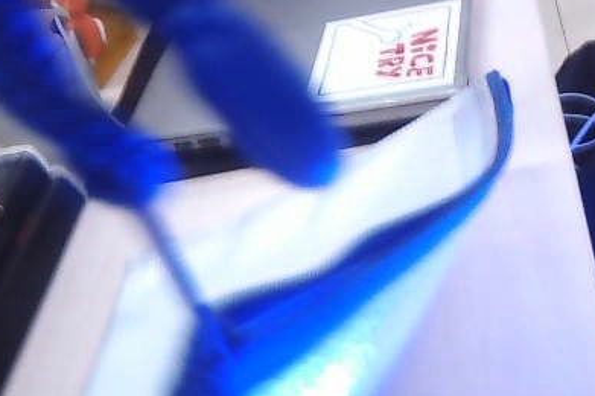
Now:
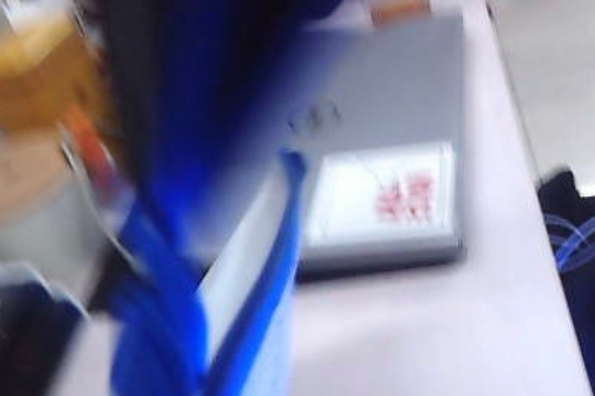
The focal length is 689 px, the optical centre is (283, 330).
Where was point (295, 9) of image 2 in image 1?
moved
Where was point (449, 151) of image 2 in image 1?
[458, 8]
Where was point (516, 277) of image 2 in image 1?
[520, 130]
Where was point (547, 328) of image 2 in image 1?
[548, 178]
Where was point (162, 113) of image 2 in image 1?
moved
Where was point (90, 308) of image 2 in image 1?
[90, 187]
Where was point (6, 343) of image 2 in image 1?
[6, 218]
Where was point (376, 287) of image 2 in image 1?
[376, 149]
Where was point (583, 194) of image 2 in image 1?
out of view
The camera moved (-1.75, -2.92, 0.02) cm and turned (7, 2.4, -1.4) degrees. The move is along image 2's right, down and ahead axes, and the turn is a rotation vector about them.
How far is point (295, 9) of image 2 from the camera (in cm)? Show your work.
Same point in image 1: it moved, so can't triangulate
Depth by eye ~ 9.6 cm
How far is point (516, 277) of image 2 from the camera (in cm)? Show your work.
Same point in image 1: (520, 130)
Lens distortion: small
Without the rotation = (520, 130) rotated by (-7, -2.4, 1.4) degrees = (486, 226)
Disparity in y = 226 - 277 = -51 px
Pixels from centre = 226 - 330 = -104 px
Depth = (focal length * move down - pixels from centre * move ahead) / disparity = (689 * (-2.92) - (-104) * 0.02) / (-51) = (-2011.88 - (-2.08)) / (-51) = -2009.8 / (-51) = 39.4 cm
